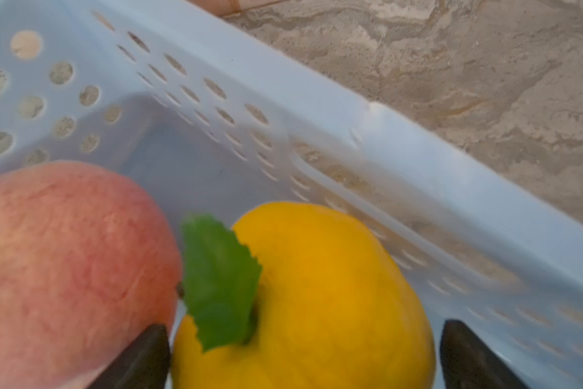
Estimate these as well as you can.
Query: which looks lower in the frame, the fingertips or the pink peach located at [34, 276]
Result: In the frame, the fingertips appear lower than the pink peach located at [34, 276].
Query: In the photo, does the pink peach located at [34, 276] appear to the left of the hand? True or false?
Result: true
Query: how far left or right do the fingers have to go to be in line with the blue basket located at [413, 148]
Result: Best guess: 24mm to the right.
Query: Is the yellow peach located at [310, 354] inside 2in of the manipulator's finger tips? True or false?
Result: true
